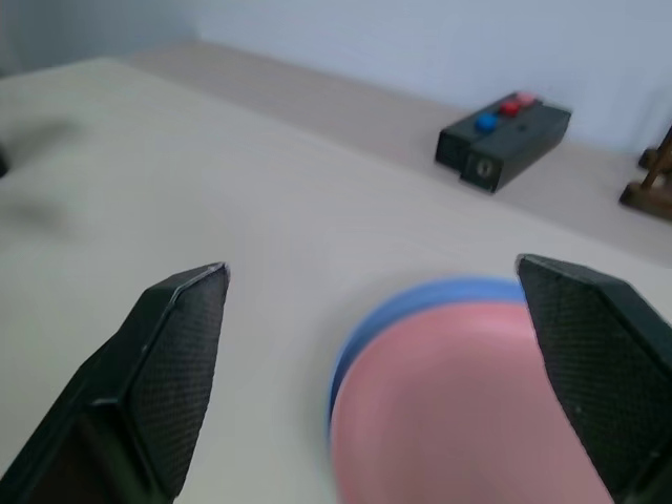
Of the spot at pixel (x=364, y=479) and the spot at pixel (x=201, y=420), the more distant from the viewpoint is the spot at pixel (x=364, y=479).
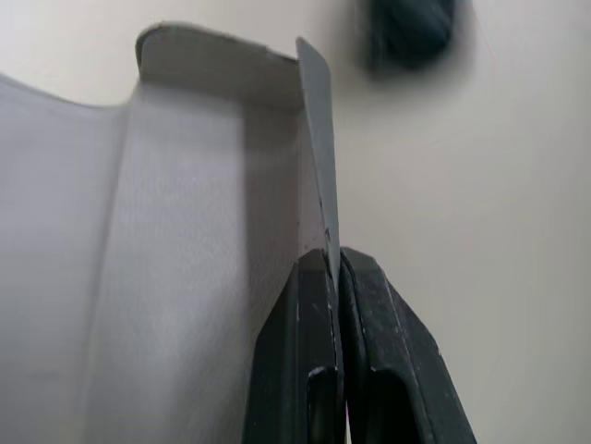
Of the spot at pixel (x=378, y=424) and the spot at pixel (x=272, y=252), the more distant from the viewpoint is the spot at pixel (x=272, y=252).
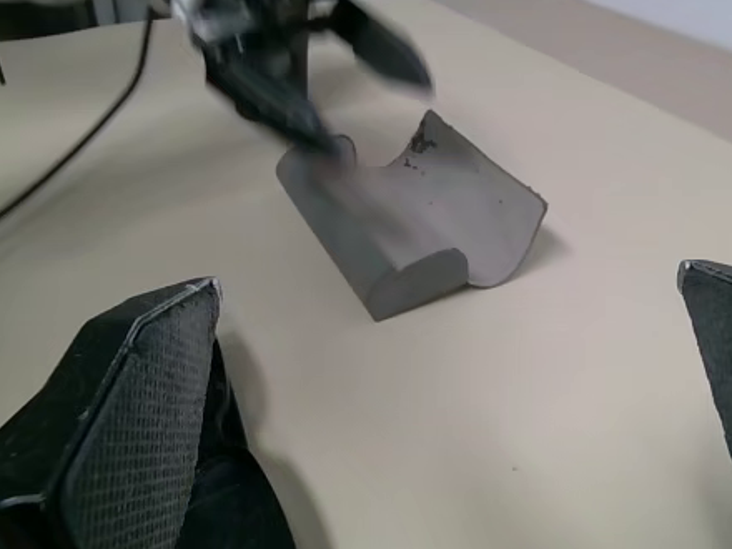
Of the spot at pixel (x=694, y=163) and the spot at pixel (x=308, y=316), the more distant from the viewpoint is the spot at pixel (x=694, y=163).
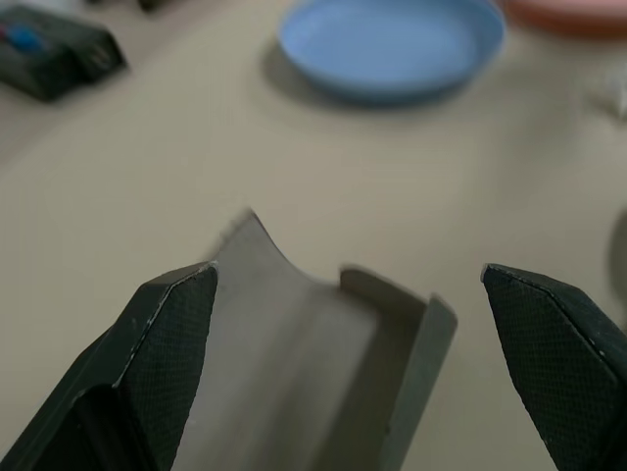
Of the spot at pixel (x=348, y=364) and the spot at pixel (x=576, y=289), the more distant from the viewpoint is the spot at pixel (x=348, y=364).
